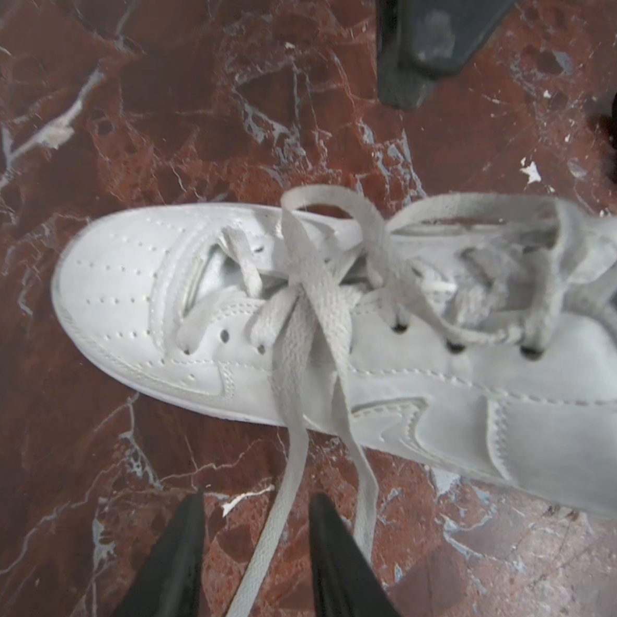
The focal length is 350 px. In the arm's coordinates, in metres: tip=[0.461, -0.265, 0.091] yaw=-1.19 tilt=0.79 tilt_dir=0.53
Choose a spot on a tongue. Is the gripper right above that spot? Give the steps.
Tongue: pixel (223, 281)
Spot straight below the gripper: (277, 479)
Offset right in the image ~ -0.013 m
Offset up in the image ~ 0.068 m
Image right, in the arm's axes = (cos(yaw), sin(yaw)) = (cos(-1.19), sin(-1.19)) = (0.372, -0.928)
Image up, in the arm's axes = (-sin(yaw), cos(yaw)) = (0.928, 0.372)
Move = offset right * image right + offset up * image up = -0.013 * (0.372, -0.928) + 0.068 * (0.928, 0.372) = (0.058, 0.037) m
Goal = tip + move = (0.461, -0.265) + (0.058, 0.037) = (0.519, -0.228) m
Distance to move = sqrt(0.058**2 + 0.037**2) = 0.069 m
Lined up (within 0.02 m)? 0.069 >= 0.02, so no
